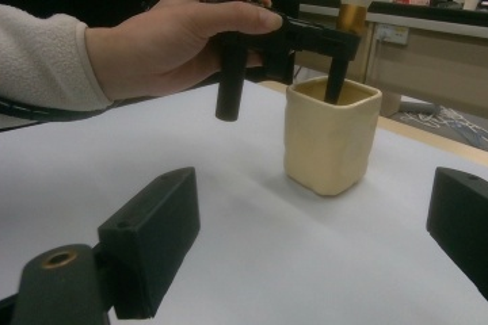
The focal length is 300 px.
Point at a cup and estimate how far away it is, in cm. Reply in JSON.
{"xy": [328, 130], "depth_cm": 28.7}
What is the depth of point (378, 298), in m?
0.231
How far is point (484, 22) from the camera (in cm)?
89.6
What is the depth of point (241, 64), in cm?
27.6
